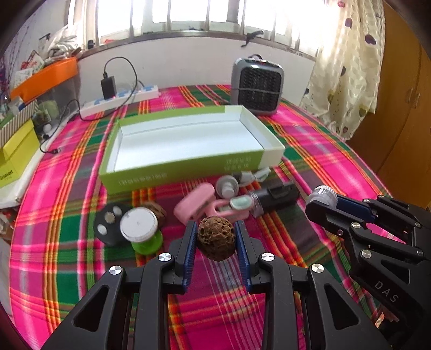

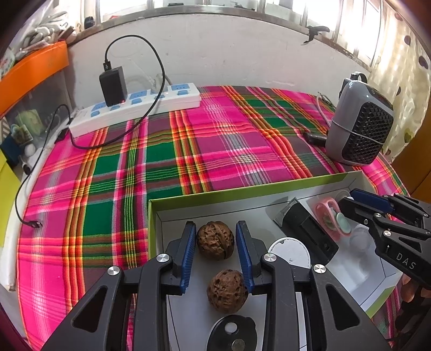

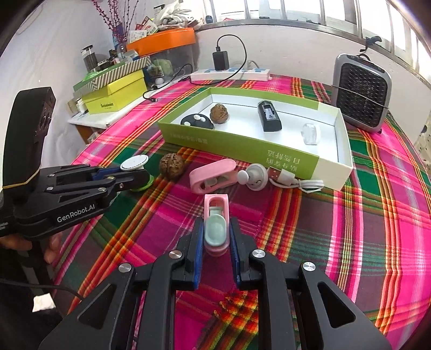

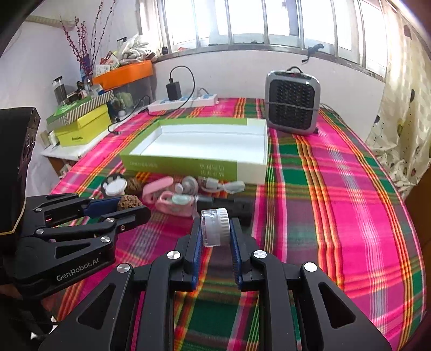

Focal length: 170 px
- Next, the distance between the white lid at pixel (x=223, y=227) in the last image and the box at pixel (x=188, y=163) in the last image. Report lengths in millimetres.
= 136
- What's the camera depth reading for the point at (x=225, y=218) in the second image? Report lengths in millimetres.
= 143
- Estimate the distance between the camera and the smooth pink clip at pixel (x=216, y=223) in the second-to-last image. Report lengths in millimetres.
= 109
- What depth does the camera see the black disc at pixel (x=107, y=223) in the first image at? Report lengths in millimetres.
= 135
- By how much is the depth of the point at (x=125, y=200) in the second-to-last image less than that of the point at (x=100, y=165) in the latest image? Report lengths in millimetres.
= 134
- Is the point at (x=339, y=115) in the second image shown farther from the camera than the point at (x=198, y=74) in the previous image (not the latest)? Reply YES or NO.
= NO.
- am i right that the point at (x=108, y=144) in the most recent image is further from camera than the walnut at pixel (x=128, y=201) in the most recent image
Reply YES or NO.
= YES.
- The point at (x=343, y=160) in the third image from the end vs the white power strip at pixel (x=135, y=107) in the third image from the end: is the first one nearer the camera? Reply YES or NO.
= YES.
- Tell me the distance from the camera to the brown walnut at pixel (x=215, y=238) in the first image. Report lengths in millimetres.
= 100
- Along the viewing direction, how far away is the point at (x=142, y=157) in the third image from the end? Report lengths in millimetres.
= 188
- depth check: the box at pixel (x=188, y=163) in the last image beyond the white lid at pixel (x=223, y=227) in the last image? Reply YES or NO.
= YES.
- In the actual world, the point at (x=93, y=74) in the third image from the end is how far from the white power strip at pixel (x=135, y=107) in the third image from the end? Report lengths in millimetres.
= 253
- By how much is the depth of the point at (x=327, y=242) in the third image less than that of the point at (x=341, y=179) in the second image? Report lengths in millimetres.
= 40
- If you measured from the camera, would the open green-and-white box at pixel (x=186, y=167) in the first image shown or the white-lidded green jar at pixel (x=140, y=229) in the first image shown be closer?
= white-lidded green jar
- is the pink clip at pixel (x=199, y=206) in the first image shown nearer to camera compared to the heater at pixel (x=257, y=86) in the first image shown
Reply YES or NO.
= YES.
